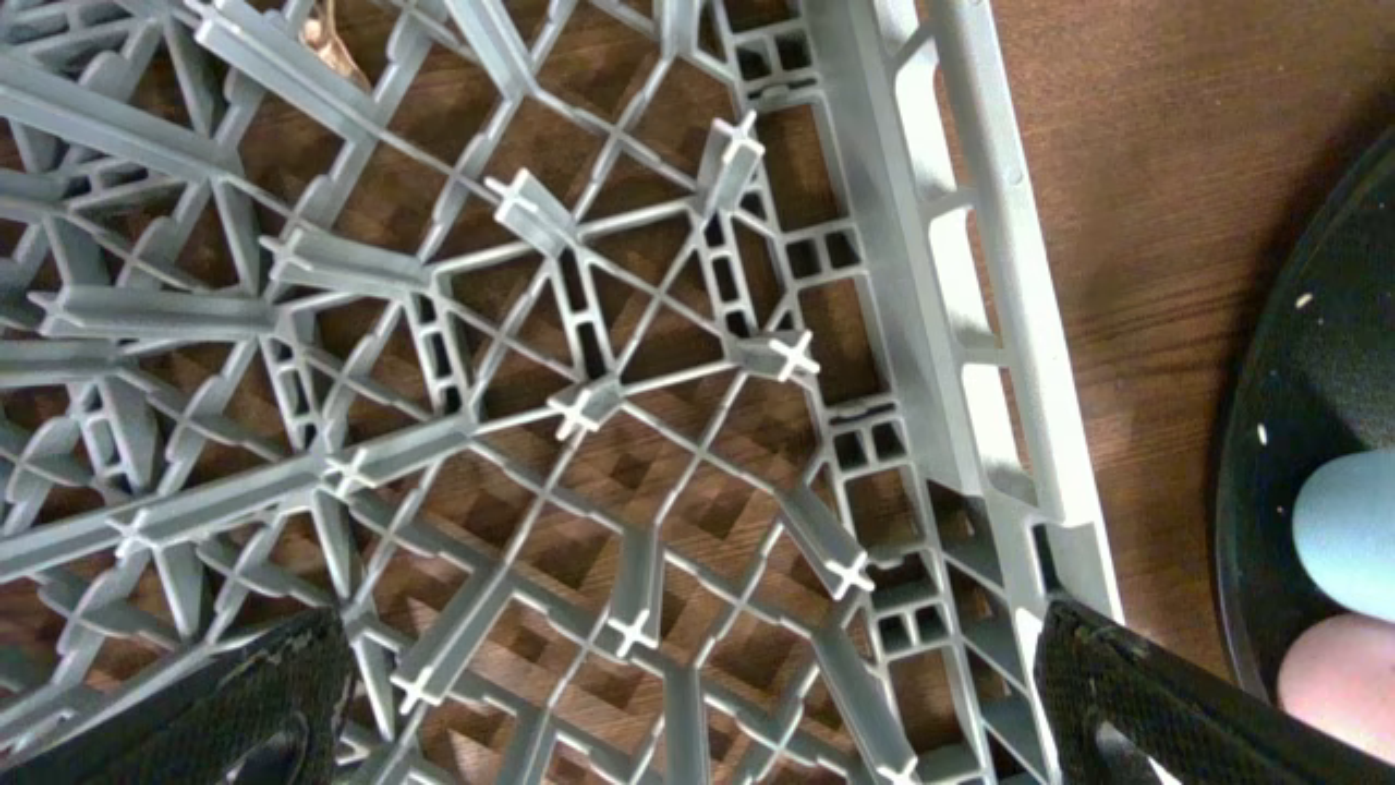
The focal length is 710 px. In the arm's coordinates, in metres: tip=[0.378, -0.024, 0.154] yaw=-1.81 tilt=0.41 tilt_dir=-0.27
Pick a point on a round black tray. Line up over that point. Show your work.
Round black tray: at (1315, 391)
Spot straight below the gripper: (690, 471)
Offset right in the picture ≈ 0.233 m
Offset up in the picture ≈ 0.030 m
Picture right, in the arm's axes = (cos(yaw), sin(yaw)) = (cos(-1.81), sin(-1.81)) = (-0.237, -0.972)
Picture up, in the arm's axes = (-sin(yaw), cos(yaw)) = (0.972, -0.237)
Move = offset right × picture right + offset up × picture up = 0.233 × (-0.237, -0.972) + 0.030 × (0.972, -0.237) = (-0.026, -0.234) m
New position = tip + move = (0.378, -0.024) + (-0.026, -0.234) = (0.352, -0.258) m
Distance to move = √((-0.026)² + (-0.234)²) = 0.235 m
Lined up to begin with (within 0.02 m)? 0.235 ≥ 0.02, so no
